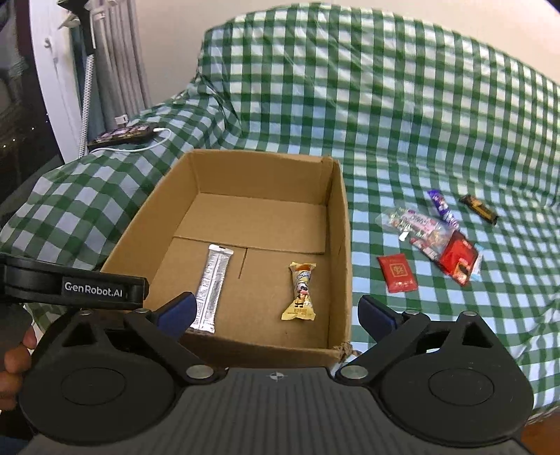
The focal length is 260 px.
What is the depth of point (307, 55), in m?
0.57
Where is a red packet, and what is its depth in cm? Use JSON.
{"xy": [397, 273], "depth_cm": 40.4}
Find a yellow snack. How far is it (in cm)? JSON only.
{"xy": [301, 292], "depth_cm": 31.2}
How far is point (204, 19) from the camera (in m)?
0.68
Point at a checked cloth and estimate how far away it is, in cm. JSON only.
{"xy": [403, 123], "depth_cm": 59.7}
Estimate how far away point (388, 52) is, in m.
0.51
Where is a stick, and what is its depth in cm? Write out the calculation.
Pixel: (212, 287)
Edge pixels: (198, 286), (221, 291)
Size in the image = √((221 - 198)² + (291 - 286)²) = 24 px
Physical size ≈ 3.3 cm
Depth = focal length × physical size / size in the image = 260 × 3.3 / 24 = 35.8 cm
